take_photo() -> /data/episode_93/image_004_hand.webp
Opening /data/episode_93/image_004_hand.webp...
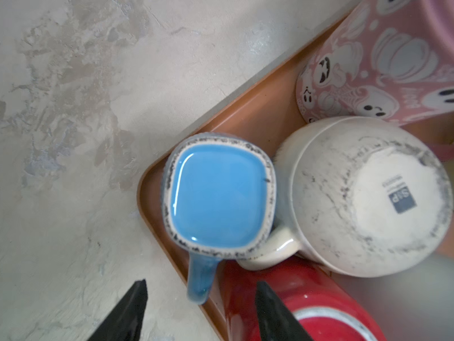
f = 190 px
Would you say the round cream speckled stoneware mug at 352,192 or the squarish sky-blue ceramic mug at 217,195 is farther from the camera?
the round cream speckled stoneware mug
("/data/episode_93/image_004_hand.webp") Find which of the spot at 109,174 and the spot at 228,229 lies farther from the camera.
the spot at 109,174
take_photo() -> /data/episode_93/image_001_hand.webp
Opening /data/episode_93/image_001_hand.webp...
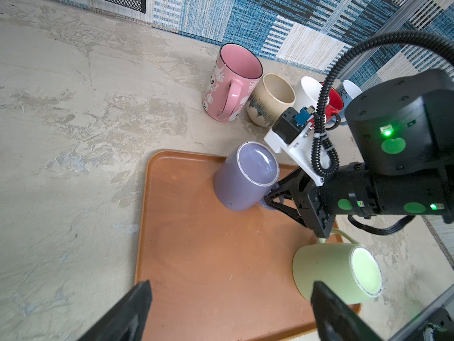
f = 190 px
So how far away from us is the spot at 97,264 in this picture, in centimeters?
24.0 cm
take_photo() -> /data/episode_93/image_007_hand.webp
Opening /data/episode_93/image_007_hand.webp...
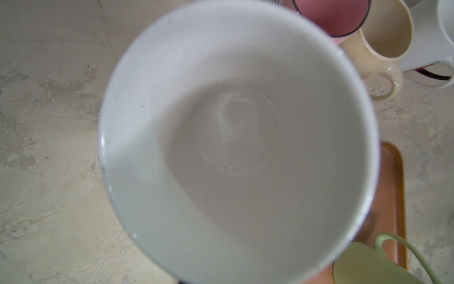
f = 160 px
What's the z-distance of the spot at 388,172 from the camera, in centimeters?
28.4 cm
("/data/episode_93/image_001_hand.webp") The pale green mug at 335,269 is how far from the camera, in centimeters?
26.3 cm
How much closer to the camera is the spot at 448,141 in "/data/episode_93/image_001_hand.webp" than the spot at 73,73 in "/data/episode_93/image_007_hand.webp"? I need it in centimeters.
8.2 cm
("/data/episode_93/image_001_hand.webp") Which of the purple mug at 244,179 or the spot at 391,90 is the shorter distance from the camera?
the spot at 391,90
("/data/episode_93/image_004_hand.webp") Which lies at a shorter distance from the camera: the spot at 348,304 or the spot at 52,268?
the spot at 348,304
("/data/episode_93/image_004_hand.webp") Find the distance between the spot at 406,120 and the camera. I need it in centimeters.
13.8 cm
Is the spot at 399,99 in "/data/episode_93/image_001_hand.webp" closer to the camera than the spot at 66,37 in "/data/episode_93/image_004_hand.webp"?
yep
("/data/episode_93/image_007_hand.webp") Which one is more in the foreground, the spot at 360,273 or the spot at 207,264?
the spot at 207,264
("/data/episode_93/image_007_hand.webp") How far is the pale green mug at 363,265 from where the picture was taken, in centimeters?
22.8 cm
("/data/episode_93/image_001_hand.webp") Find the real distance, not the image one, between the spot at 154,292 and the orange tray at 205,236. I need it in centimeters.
9.2 cm
